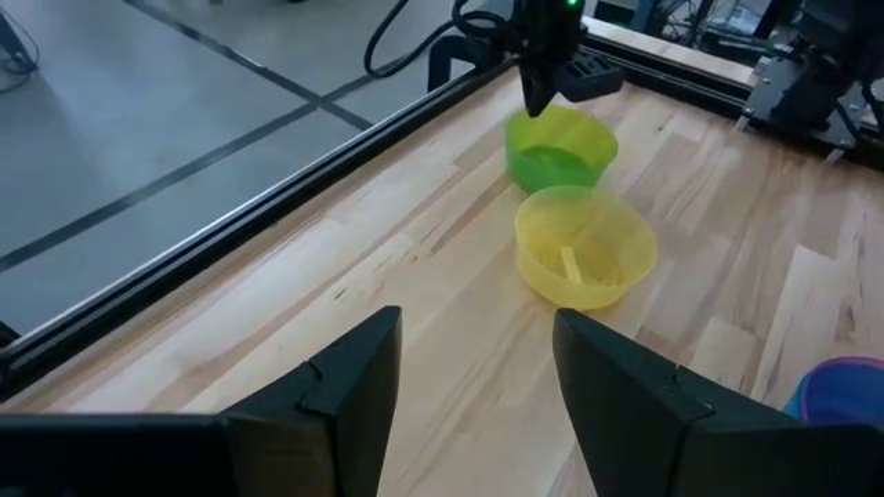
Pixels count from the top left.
1. Approach-axis distance from fingertips to the yellow plastic bowl @ (584, 236), please.
0.305 meters
2. What's the horizontal offset of the yellow plastic bowl @ (584, 236) from the tool tip in this view?
right by 0.120 meters
